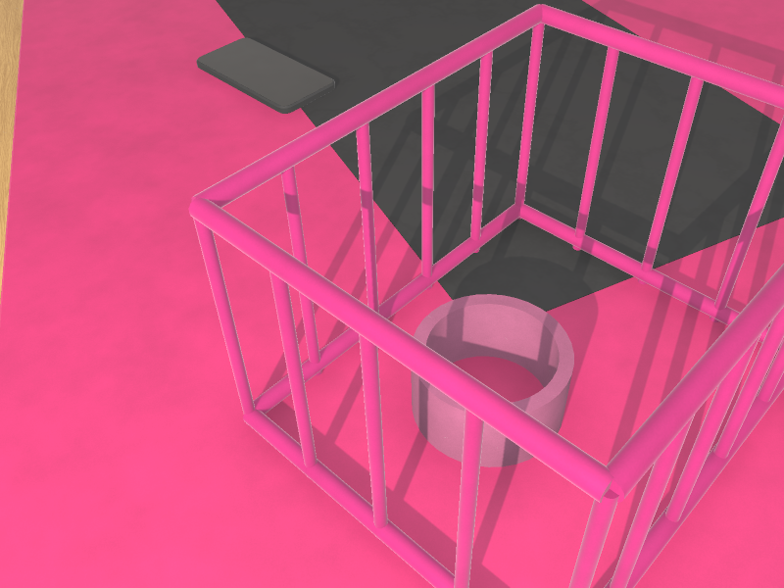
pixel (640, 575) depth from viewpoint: 39 cm.
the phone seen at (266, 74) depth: 77 cm.
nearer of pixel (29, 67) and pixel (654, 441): Pixel (654, 441).
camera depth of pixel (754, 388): 39 cm.
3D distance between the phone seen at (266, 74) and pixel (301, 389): 46 cm.
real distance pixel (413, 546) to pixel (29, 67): 67 cm.
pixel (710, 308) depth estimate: 52 cm.
